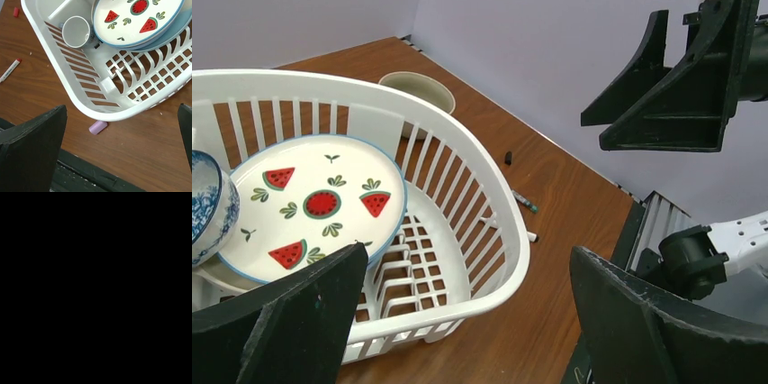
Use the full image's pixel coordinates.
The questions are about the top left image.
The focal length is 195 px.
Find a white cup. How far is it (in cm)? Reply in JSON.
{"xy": [75, 31], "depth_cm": 43.6}
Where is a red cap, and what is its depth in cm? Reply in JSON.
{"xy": [16, 12], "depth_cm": 65.1}
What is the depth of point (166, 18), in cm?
34.5
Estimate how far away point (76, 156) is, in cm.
47.2
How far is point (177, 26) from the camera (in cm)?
37.0
